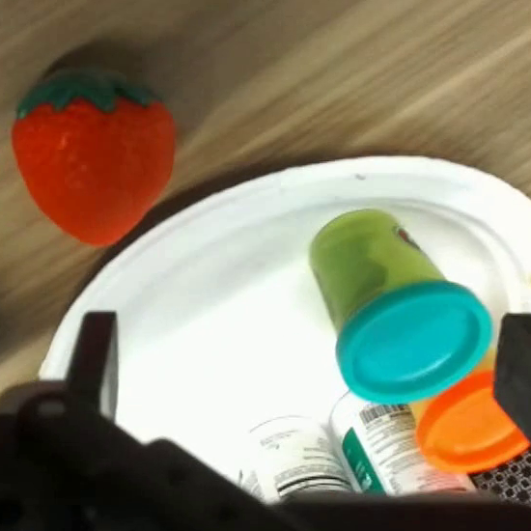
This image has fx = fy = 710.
From this photo, how wide is the leafy-topped red strawberry at (93, 168)? Reply in plain English. Side to side, the width of the leafy-topped red strawberry at (93, 168) is about 4.6cm.
Of the white plate at (220, 311) and the leafy-topped red strawberry at (93, 168), which has the smaller depth? Reply in plain English. Looking at the white plate at (220, 311) and the leafy-topped red strawberry at (93, 168), the camera sits closer to the leafy-topped red strawberry.
